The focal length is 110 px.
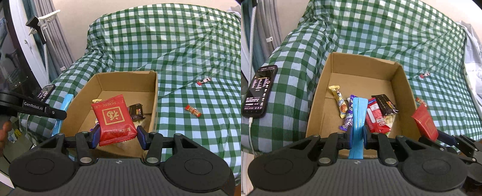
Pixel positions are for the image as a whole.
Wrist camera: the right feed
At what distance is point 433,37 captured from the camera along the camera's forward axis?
491mm

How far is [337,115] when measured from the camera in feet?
1.13

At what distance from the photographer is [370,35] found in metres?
0.55

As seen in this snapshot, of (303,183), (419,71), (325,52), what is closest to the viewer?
(303,183)

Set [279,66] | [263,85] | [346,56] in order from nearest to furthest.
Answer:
[263,85] → [279,66] → [346,56]

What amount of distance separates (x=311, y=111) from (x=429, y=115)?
9.43 inches

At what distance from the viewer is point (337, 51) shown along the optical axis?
559 mm

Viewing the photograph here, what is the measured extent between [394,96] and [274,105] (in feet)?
1.32

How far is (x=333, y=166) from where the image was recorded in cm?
5.3

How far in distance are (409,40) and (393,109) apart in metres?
0.44

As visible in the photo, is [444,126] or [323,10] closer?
[444,126]

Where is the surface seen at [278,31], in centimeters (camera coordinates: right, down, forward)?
(-64.4, -55.3, 59.6)

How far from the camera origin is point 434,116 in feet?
1.41

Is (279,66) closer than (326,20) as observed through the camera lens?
Yes

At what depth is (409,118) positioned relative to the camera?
312 mm

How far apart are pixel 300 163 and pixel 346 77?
1.347 feet

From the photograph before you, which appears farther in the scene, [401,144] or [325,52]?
[325,52]

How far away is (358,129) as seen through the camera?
0.476ft

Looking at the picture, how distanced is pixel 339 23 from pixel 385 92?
44.2 centimetres

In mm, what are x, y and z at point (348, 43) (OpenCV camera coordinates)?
(-52, -321, 566)

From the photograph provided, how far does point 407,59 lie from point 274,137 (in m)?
0.68

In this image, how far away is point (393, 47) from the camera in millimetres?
512

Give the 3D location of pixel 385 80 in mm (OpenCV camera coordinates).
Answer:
(117, -88, 469)
